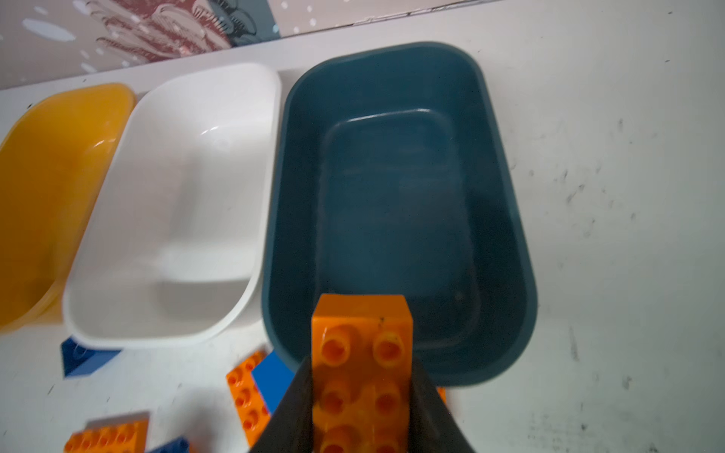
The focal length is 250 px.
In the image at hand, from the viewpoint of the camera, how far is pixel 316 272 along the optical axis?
225 millimetres

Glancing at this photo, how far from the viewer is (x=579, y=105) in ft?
0.81

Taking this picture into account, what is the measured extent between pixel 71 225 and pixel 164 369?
0.727ft

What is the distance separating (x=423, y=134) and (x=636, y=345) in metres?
0.22

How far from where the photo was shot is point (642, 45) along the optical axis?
0.841 feet

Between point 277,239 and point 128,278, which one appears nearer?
point 277,239

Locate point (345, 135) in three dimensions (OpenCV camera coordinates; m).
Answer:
(-0.017, -0.087, 0.274)

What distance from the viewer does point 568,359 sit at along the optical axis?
0.18 m

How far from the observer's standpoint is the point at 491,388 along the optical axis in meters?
0.18

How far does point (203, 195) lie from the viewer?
283 millimetres

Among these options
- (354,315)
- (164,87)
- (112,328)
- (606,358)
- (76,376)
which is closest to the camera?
(354,315)

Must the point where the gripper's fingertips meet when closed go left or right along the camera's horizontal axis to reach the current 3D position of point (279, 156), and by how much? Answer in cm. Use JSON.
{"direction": "left", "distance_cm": 6.4}

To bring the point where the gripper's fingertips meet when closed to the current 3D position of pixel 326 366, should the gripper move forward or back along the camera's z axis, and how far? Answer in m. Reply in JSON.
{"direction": "back", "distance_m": 0.018}

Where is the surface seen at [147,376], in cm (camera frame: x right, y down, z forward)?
(-19.2, 12.9, 22.7)

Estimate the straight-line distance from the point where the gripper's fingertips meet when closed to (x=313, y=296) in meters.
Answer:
0.13

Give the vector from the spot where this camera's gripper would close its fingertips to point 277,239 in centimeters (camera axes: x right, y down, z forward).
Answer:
(-5.9, -3.9, 8.7)

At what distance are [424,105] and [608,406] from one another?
26.2 cm

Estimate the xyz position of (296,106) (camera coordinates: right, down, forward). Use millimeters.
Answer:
(-58, -98, 229)

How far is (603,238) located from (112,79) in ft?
2.18

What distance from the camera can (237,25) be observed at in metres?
0.39

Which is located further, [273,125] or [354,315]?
[273,125]

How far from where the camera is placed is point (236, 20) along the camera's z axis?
0.38 m

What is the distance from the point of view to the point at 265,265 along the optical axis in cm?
17.1

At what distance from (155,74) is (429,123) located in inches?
16.78

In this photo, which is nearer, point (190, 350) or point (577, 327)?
point (577, 327)

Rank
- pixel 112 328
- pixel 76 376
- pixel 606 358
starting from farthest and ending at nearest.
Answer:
pixel 76 376 → pixel 112 328 → pixel 606 358

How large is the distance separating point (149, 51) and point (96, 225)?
14.51 inches
